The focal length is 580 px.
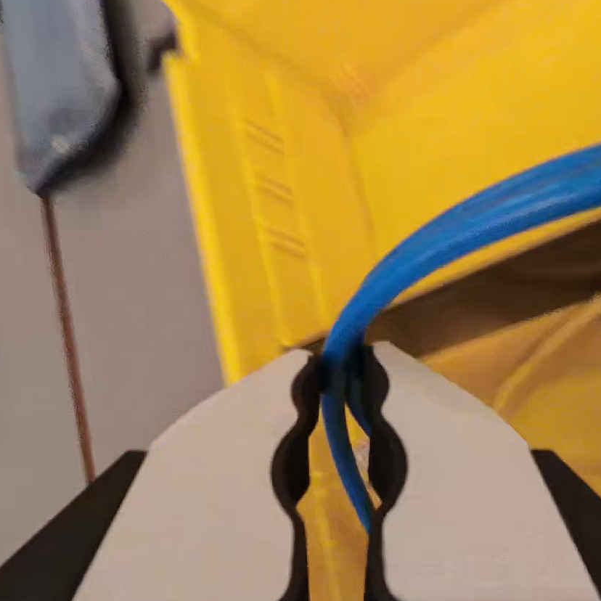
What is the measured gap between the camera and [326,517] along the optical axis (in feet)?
0.637

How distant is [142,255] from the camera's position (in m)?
0.394

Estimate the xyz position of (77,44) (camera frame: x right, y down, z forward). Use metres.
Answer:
(-0.138, -0.155, 0.417)

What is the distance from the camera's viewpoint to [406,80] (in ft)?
0.936

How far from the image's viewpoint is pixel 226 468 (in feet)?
0.290

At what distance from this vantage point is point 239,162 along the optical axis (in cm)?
22.9

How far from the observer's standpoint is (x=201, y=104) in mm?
226

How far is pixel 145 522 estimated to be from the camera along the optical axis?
0.078 meters

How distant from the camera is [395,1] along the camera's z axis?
0.255 m

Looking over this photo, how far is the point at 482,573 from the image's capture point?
6.7 cm
